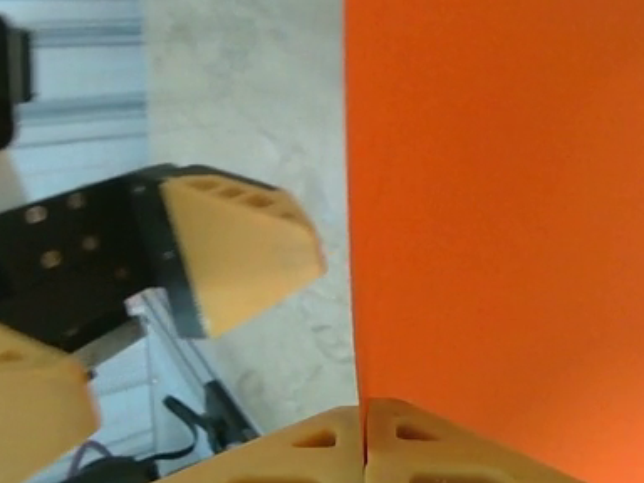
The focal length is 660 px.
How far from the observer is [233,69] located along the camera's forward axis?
1.428 feet

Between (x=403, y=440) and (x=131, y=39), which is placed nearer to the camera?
(x=403, y=440)

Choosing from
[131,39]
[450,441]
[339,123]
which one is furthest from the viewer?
[131,39]

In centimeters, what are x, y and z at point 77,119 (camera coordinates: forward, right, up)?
(64.8, -23.6, 11.9)

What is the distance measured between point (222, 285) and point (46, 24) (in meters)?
0.47

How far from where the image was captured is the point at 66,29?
0.61 m

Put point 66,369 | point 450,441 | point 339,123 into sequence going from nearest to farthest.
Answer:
point 450,441
point 66,369
point 339,123

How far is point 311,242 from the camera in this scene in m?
0.21

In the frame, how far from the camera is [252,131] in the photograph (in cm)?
42.7

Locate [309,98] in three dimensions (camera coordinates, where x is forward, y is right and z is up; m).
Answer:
(0.353, -0.006, 0.077)

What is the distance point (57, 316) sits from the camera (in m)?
0.22

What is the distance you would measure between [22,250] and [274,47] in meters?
0.22

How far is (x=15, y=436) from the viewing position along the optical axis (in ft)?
0.42

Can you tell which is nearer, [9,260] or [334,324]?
[9,260]

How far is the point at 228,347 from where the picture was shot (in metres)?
0.55

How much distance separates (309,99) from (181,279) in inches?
5.90

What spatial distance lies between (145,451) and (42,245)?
2.359 ft

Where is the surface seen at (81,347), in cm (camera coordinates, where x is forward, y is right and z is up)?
(23.1, -8.1, -3.6)

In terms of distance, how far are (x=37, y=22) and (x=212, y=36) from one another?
0.23 metres

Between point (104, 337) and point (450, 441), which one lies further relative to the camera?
point (104, 337)

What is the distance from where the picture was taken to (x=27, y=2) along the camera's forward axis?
0.58m

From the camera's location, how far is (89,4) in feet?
1.99

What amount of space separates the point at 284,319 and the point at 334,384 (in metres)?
0.07
